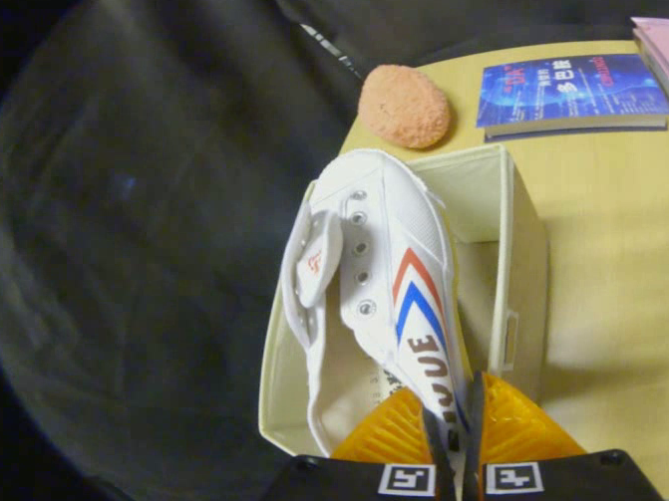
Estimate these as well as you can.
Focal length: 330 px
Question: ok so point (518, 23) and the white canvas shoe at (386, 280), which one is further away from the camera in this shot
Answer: point (518, 23)

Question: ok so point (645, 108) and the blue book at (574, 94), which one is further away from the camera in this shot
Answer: the blue book at (574, 94)

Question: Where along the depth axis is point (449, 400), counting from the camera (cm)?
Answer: 10.7 cm

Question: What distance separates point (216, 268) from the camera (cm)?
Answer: 63.7 cm

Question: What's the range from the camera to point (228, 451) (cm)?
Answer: 58.9 cm

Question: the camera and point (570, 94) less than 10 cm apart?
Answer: no

